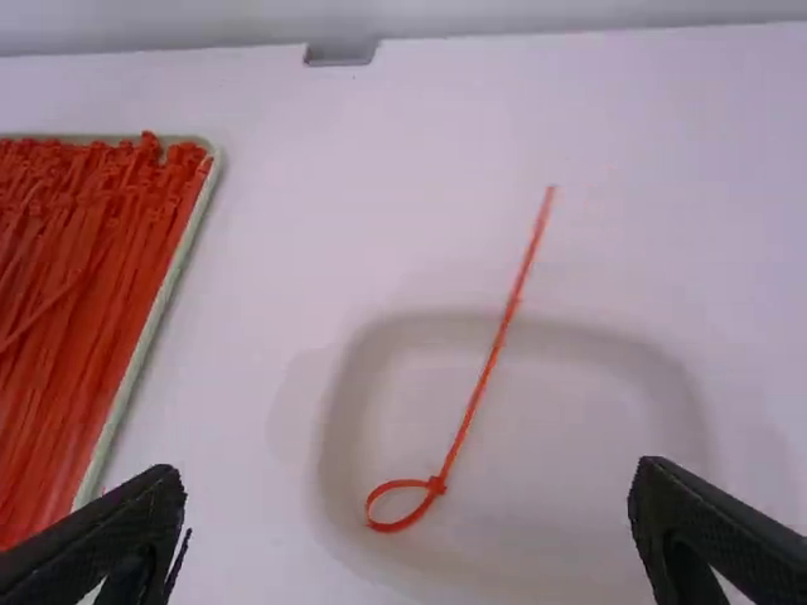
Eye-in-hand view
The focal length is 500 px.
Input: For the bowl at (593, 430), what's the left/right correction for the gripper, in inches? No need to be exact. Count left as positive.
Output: -4
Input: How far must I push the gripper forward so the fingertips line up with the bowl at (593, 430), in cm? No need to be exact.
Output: 14
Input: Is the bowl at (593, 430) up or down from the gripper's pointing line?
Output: down
